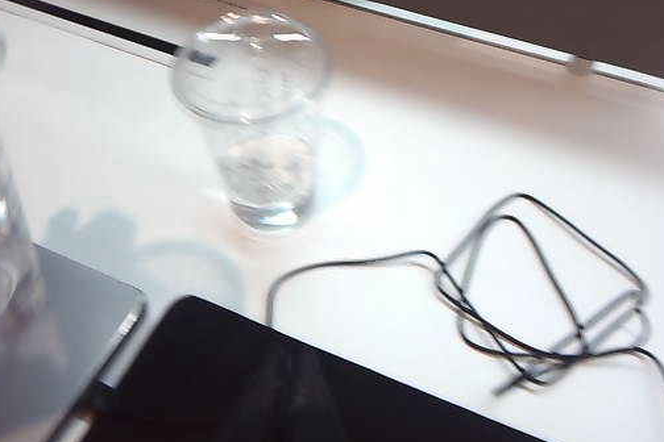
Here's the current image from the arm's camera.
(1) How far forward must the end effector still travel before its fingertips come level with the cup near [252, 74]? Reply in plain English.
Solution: 264 millimetres more.
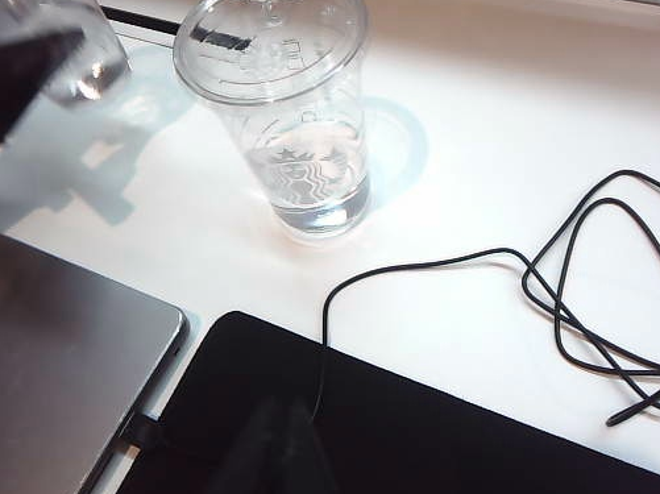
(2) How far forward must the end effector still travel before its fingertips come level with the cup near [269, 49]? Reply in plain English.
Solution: 217 millimetres more.
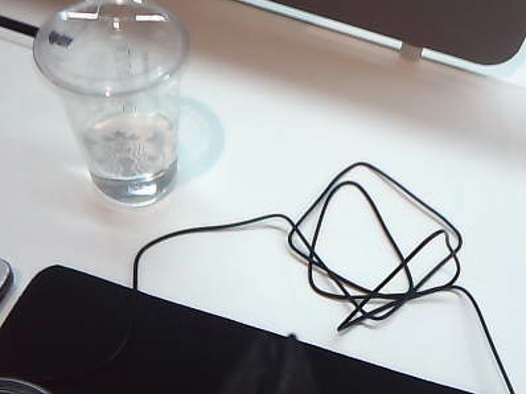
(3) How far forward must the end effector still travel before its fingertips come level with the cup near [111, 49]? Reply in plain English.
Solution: 296 millimetres more.
